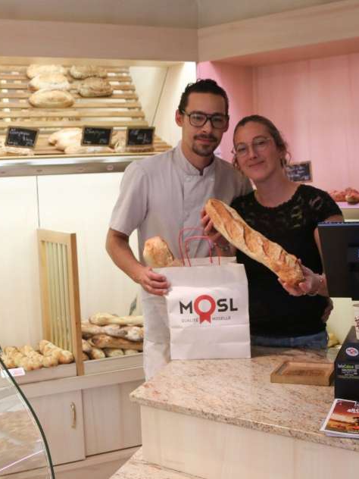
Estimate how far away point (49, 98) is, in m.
3.748
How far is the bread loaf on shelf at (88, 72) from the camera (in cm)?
392.8
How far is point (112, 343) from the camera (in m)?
3.729
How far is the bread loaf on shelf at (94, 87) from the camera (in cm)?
392.2
